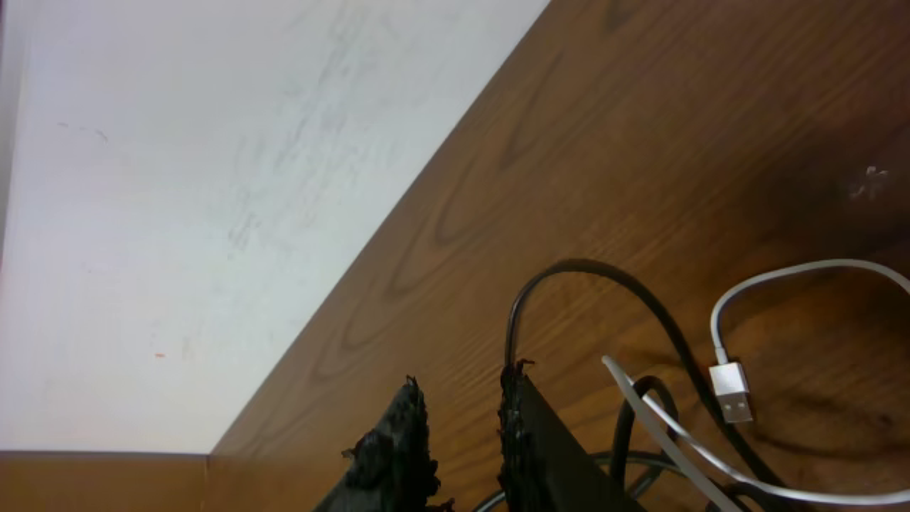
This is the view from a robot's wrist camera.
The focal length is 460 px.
What is the forward (approach-axis) distance from the jaw tips to the plug?

4.0 in.

Give me the side offset to the plug, measured from the fingertips.

Right by 5.1 in.

